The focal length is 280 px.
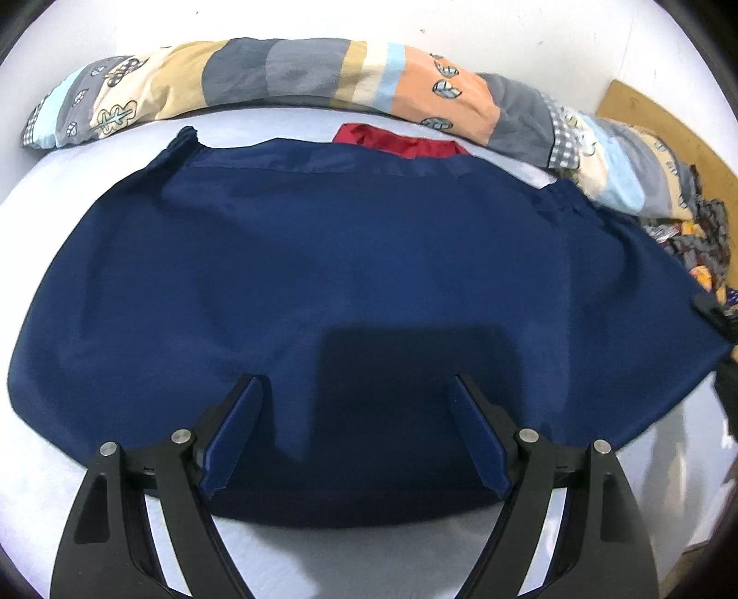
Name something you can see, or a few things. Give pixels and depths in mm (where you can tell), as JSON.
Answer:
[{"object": "bed", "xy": [60, 470]}, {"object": "patchwork quilt roll", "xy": [295, 79], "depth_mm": 306}]

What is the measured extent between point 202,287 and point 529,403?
0.584 feet

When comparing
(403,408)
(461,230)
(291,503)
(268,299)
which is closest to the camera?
(291,503)

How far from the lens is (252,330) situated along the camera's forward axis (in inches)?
4.95

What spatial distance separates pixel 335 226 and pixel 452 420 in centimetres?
12.0

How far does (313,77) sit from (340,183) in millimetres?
271

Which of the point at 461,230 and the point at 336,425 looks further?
the point at 461,230

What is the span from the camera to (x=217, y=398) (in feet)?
0.350

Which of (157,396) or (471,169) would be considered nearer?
(157,396)

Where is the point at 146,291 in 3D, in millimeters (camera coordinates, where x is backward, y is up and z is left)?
(-127, 6, 118)

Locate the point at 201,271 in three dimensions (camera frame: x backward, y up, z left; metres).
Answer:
(-0.139, 0.017, 0.085)

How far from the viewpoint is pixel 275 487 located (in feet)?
0.295

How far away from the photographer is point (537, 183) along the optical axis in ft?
1.116

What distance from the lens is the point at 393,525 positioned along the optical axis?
8.7 cm

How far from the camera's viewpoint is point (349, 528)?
0.085 meters

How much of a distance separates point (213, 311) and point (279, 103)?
1.278 feet

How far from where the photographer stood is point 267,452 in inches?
3.83

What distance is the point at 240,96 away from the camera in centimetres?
32.1
